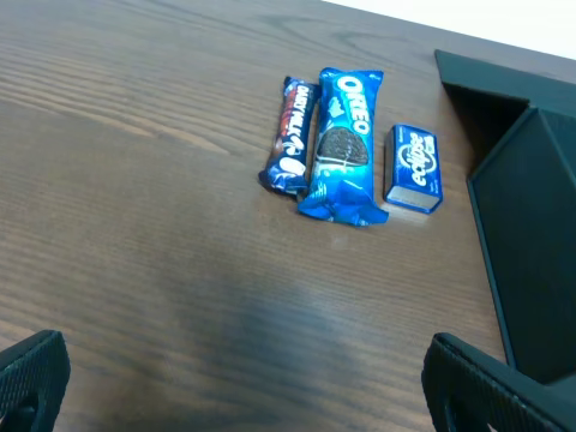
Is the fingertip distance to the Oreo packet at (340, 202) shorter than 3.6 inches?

No.

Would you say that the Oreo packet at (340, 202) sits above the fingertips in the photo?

Yes.

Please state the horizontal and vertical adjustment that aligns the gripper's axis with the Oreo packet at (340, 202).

2.6 inches right, then 1.3 inches down.

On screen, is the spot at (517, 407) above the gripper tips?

No.

